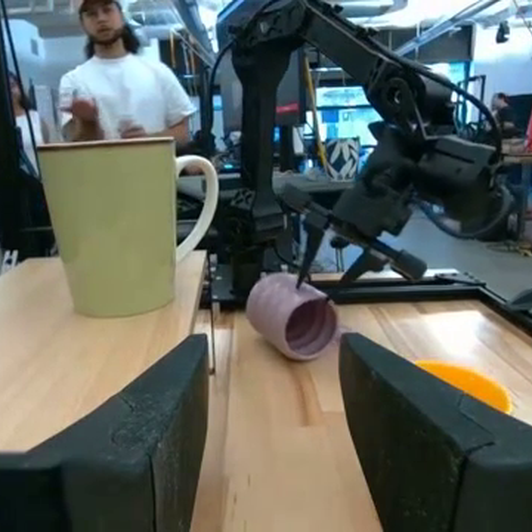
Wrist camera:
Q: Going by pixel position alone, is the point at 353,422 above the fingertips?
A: no
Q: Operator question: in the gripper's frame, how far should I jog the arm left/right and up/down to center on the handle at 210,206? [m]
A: left: 0.031 m, down: 0.032 m
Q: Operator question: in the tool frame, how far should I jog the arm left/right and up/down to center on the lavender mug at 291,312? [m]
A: right: 0.053 m, down: 0.180 m
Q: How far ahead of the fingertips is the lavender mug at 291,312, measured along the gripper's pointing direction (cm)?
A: around 39.8 cm
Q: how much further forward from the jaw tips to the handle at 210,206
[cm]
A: around 28.4 cm
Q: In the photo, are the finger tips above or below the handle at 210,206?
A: below
